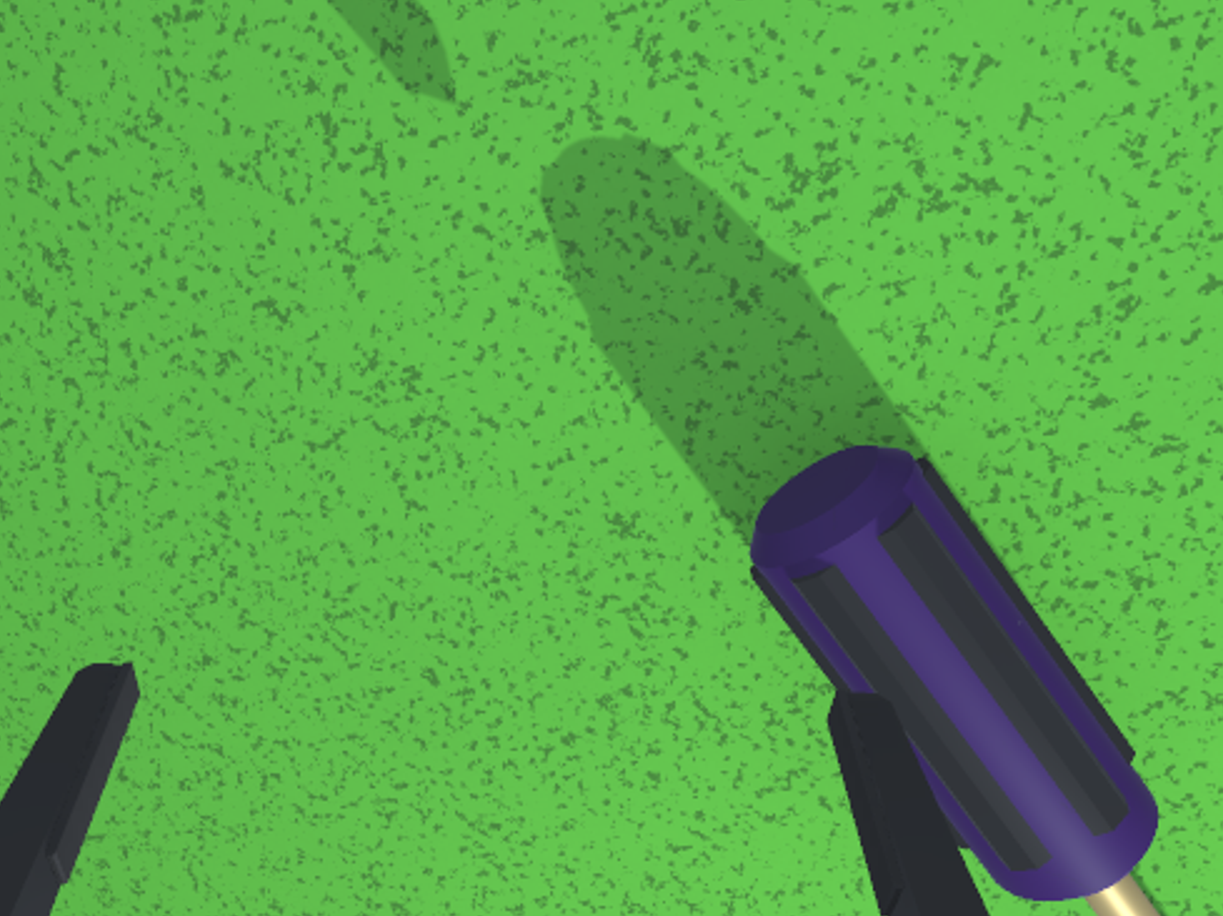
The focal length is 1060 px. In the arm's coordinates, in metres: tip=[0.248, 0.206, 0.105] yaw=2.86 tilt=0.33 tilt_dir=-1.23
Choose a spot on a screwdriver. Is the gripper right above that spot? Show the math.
Screwdriver: pixel (981, 704)
Going straight down, the gripper lands at: (553, 525)
Gap right in the picture ≈ 0.058 m
Gap up in the picture ≈ -0.006 m
Picture right, in the arm's axes = (cos(yaw), sin(yaw)) = (cos(2.86), sin(2.86)) = (-0.961, 0.278)
Picture up, in the arm's axes = (-sin(yaw), cos(yaw)) = (-0.278, -0.961)
Move = gap right × picture right + gap up × picture up = 0.058 × (-0.961, 0.278) + (-0.006) × (-0.278, -0.961) = (-0.054, 0.022) m
Goal = tip + move = (0.248, 0.206) + (-0.054, 0.022) = (0.194, 0.228) m
Length of the move = √((-0.054)² + 0.022²) = 0.058 m
Lined up (within 0.02 m)? 0.058 ≥ 0.02, so no
